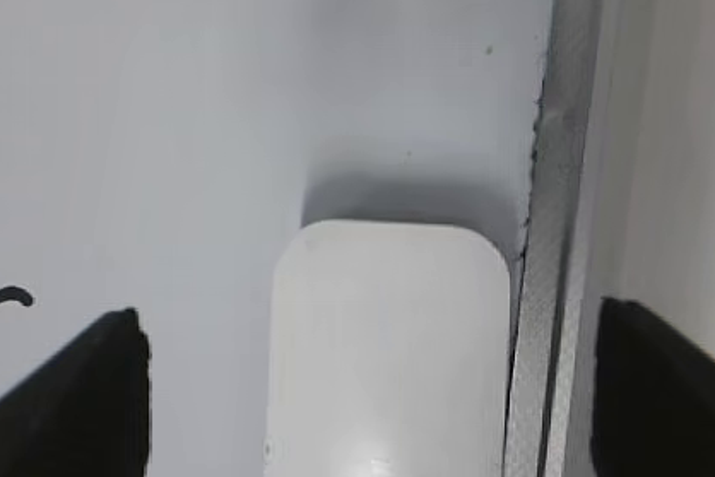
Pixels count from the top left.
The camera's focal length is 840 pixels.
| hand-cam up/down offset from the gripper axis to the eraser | Down by 3.7 inches |
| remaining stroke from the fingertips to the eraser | 3.7 inches |
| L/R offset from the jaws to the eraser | Right by 0.2 inches |
